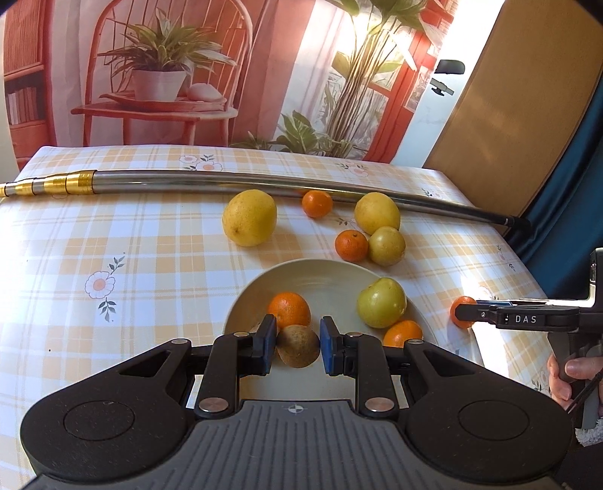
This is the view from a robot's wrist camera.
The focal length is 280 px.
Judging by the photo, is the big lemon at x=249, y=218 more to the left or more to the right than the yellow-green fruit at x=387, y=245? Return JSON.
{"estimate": "left"}
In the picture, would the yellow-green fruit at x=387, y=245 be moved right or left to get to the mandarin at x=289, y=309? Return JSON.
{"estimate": "left"}
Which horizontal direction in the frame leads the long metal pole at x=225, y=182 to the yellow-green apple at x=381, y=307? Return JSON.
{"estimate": "right"}
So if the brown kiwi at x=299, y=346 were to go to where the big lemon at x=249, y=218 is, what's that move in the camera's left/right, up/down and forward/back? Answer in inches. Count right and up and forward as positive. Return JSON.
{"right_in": -1.8, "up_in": 3.2, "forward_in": 4.8}
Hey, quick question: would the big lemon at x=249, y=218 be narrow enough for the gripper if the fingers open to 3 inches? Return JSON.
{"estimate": true}
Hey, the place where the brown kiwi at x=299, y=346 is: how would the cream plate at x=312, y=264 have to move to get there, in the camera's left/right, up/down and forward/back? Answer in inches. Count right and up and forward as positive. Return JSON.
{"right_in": -0.5, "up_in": -1.5, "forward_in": -5.0}
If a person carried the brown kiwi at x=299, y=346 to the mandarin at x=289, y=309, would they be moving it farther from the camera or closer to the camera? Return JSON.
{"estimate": "farther"}
